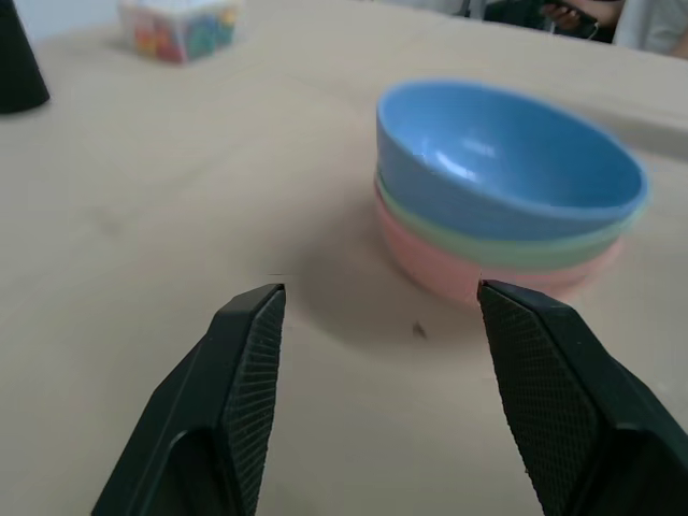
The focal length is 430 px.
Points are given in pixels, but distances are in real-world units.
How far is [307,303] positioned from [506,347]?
16.6cm

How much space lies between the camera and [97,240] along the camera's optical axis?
0.914 ft

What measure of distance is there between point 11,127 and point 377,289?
0.379 metres

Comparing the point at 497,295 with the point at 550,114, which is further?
the point at 550,114

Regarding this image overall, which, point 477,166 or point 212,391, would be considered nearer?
point 212,391

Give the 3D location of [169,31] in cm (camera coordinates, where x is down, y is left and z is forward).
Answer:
(-26.2, 20.1, 48.0)

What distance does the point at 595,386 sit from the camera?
0.199ft

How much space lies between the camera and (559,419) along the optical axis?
66mm

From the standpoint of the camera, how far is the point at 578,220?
17.2 centimetres

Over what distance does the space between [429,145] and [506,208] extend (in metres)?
0.115

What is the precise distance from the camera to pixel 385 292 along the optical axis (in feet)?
0.816

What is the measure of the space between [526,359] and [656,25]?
1.197 meters

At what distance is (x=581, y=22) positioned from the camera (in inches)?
36.83

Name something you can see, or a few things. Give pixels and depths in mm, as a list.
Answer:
- green bowl [505,248]: 183 mm
- pink bowl [452,271]: 202 mm

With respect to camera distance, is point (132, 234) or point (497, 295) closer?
point (497, 295)

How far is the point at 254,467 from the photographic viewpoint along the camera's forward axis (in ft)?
0.231

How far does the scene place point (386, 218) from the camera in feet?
0.696

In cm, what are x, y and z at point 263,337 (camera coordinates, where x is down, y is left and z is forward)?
(1.4, 1.5, 8.0)
